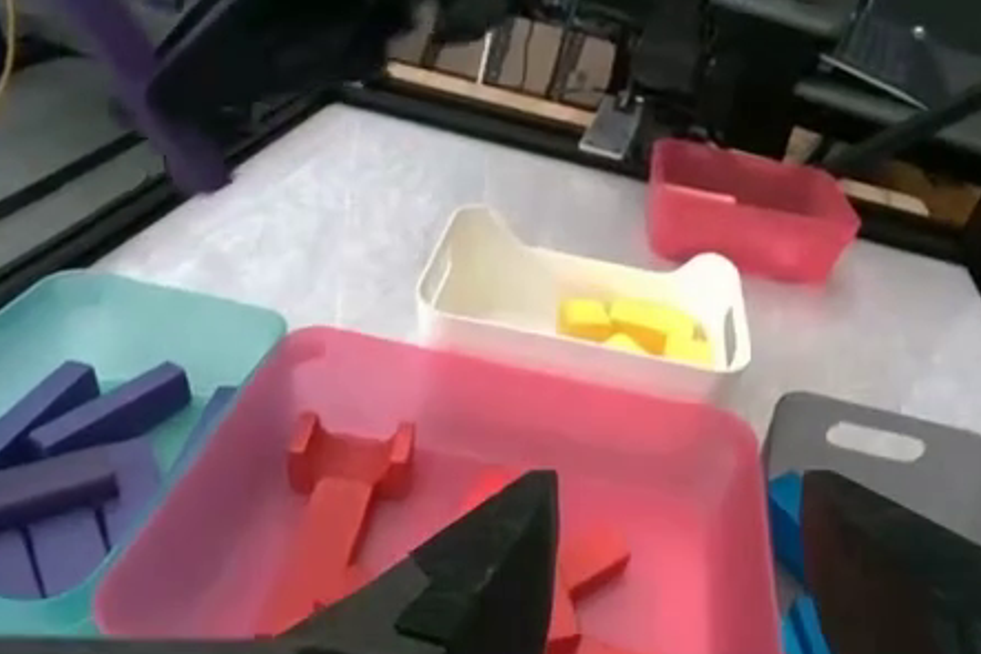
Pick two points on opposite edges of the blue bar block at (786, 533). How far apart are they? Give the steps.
Real size ≈ 5.4 cm
Edge pixels: (784, 475), (788, 570)
Size in the image = √((788 - 784)² + (570 - 475)²) = 95 px
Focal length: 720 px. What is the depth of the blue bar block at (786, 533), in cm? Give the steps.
Depth = focal length × real size / size in the image = 720 × 5.4 / 95 = 40.9 cm
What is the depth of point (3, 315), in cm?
34.4
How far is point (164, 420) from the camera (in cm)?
39.5
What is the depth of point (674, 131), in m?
0.764
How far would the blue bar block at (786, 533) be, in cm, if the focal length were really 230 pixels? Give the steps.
Depth = focal length × real size / size in the image = 230 × 5.4 / 95 = 13.1 cm
